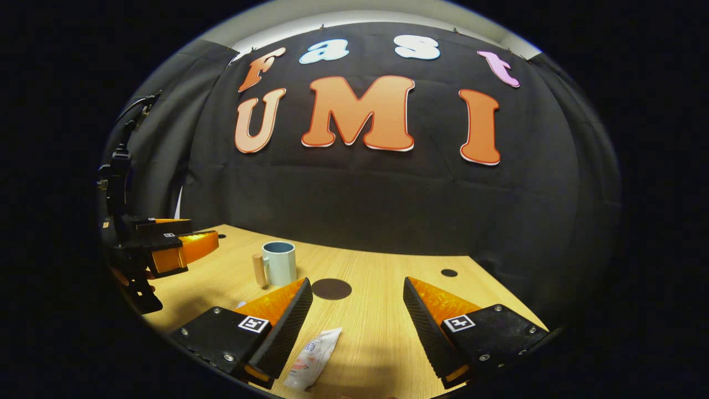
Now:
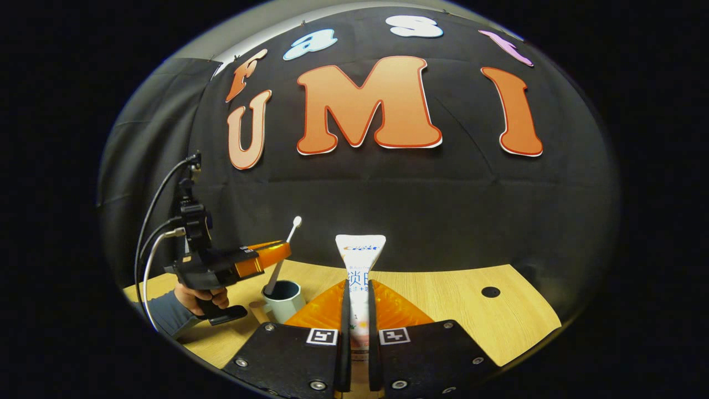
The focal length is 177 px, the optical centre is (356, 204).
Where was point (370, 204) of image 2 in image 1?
[352, 190]
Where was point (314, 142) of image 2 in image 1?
[316, 137]
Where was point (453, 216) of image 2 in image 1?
[417, 206]
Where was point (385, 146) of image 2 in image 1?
[370, 146]
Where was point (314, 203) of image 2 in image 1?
[308, 186]
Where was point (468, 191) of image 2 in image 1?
[431, 187]
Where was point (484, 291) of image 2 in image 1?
[443, 272]
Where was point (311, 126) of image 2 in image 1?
[315, 124]
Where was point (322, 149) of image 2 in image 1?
[321, 143]
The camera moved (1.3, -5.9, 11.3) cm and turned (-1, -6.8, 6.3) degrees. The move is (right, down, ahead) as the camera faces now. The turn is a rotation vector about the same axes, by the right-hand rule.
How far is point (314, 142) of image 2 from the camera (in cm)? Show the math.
Match in image 1: (316, 137)
Lens distortion: too large to triangulate
Estimated depth ~ 42.3 cm
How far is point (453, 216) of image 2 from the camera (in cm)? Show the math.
Match in image 1: (417, 206)
Lens distortion: too large to triangulate
Estimated depth ~ 36.9 cm
